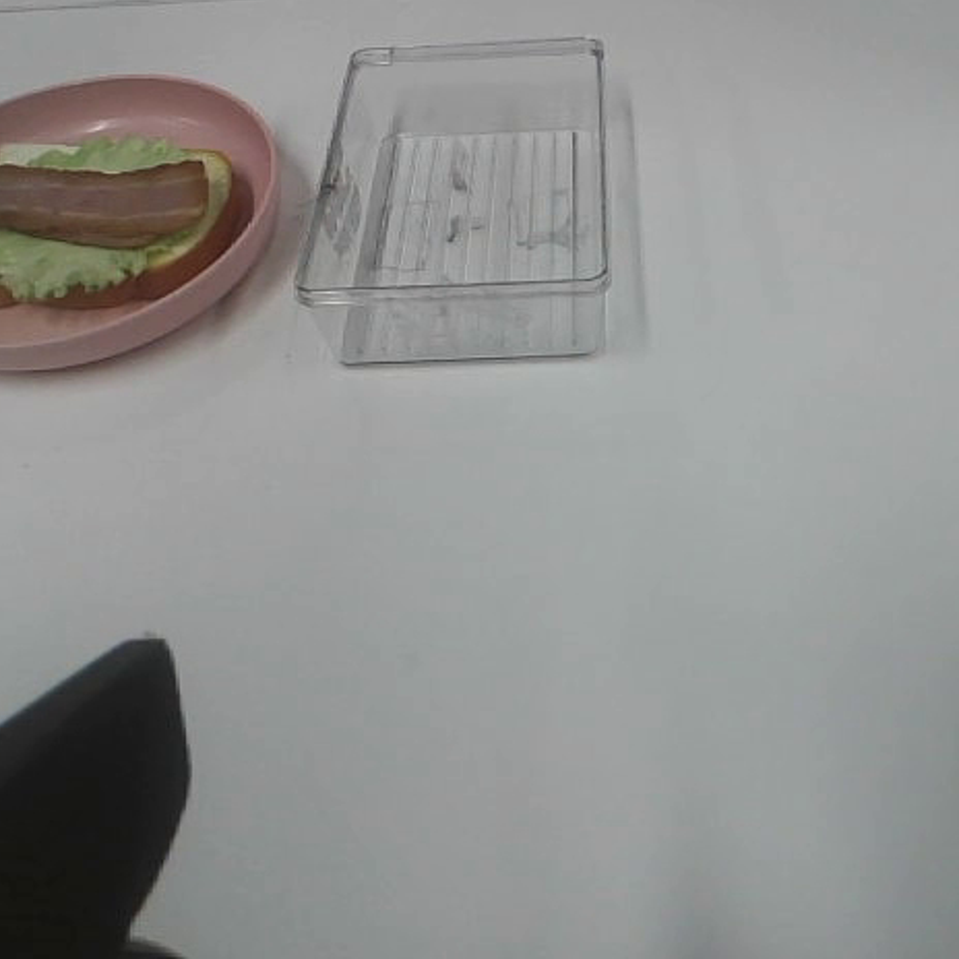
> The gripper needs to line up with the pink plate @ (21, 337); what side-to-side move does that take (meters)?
Left 0.238 meters.
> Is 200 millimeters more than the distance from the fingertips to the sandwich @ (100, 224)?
Nope.
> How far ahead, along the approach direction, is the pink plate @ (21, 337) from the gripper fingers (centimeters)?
~36.0 centimeters.
